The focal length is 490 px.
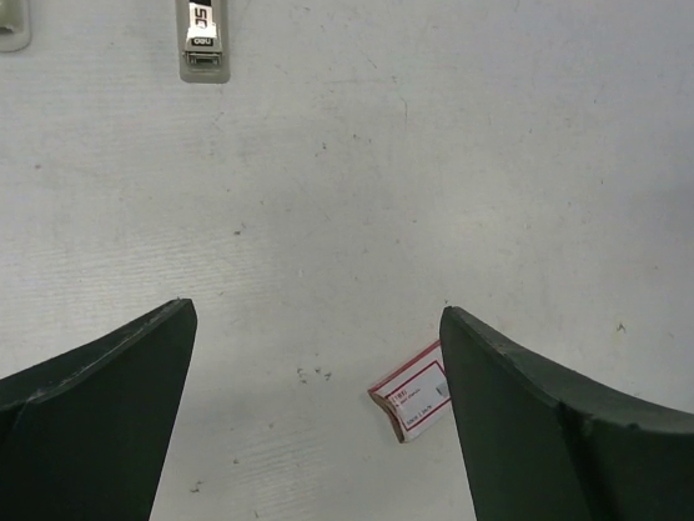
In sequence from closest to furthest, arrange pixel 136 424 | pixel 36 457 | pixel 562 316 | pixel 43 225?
pixel 36 457 < pixel 136 424 < pixel 43 225 < pixel 562 316

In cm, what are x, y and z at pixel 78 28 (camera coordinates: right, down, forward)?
(-17.3, -14.9, 30.6)

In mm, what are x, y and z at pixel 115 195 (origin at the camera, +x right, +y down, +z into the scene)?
(-143, -40, 297)

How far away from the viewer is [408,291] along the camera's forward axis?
33.6 cm

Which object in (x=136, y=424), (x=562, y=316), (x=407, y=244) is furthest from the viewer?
(x=562, y=316)

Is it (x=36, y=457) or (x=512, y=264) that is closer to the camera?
(x=36, y=457)

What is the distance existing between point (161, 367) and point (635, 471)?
0.342 ft

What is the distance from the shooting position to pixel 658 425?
0.209 feet

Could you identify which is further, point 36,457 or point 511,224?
point 511,224

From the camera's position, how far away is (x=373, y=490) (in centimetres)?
30.9

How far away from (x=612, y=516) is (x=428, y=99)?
340mm

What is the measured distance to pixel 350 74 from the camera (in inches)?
13.83

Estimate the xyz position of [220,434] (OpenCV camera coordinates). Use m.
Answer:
(-0.076, 0.104, 0.291)

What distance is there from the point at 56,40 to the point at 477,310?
329mm

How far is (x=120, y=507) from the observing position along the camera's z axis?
0.100 m

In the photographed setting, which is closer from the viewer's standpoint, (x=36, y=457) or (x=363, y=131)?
(x=36, y=457)

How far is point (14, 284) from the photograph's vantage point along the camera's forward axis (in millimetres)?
274

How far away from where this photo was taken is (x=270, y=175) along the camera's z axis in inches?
12.76

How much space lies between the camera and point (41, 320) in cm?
27.5

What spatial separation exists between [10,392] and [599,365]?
0.380 m

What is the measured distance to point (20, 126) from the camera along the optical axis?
11.36 inches

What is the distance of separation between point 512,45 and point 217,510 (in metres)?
0.395

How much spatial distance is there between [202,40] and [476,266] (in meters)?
0.234
